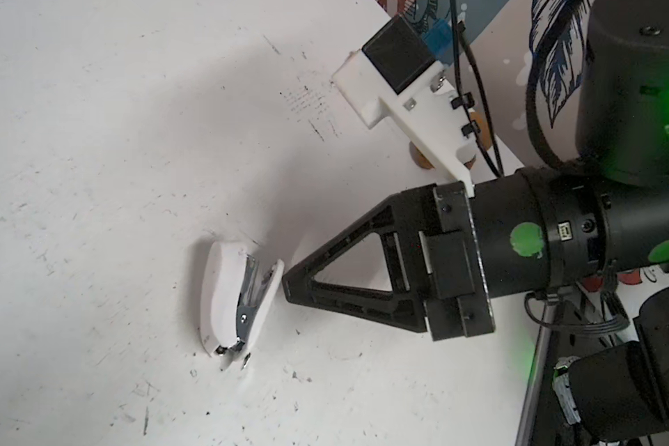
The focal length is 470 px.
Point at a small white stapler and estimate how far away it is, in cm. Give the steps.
Position in the image: (237, 290)
Edge pixels: (213, 354), (249, 254)
Apparent size = √((249 - 213)² + (354 - 254)²) = 106 px
Real size ≈ 5.9 cm
Depth = focal length · real size / apparent size = 470 · 5.9 / 106 = 26.2 cm
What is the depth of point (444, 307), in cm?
21.4
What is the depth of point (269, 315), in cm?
28.2
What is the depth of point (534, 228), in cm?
21.7
